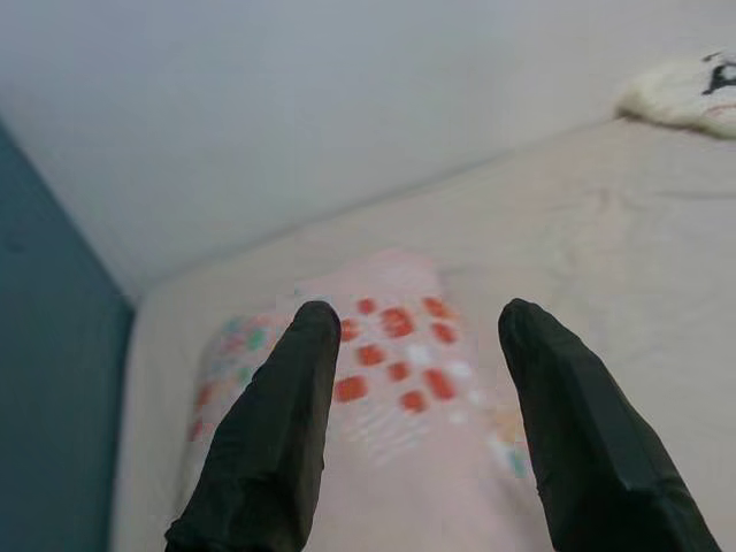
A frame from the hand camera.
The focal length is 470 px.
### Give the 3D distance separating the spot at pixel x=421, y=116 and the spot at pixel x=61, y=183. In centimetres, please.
69 cm

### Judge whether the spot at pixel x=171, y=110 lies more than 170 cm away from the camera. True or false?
False

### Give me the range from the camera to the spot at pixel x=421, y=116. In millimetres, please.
980 mm

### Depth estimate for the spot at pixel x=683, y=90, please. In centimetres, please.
106 cm

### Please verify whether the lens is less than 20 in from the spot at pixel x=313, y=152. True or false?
False

